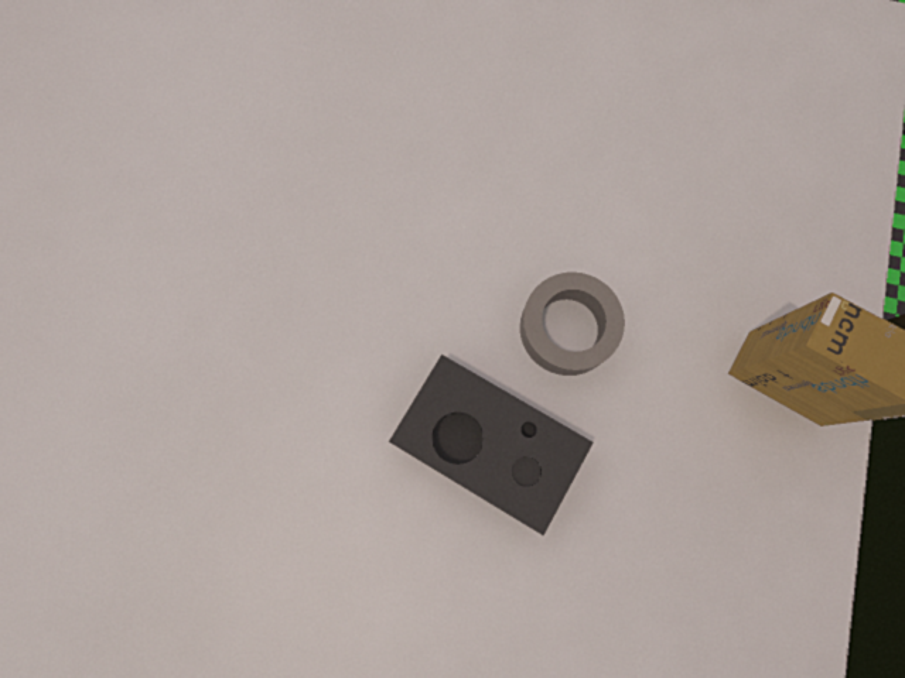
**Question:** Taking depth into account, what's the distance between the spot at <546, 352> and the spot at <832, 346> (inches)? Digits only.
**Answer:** 5

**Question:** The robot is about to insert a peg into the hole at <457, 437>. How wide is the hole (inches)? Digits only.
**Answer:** 1

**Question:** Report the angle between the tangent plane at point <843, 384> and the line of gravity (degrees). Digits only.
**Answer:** 0

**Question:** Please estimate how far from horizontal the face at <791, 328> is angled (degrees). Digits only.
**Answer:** 90

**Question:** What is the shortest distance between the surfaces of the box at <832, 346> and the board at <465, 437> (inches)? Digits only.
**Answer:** 3

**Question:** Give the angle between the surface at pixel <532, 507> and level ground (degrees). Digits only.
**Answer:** 0

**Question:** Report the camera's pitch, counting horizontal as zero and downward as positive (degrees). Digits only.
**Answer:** 78

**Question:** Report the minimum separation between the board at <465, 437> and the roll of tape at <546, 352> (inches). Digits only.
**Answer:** 1

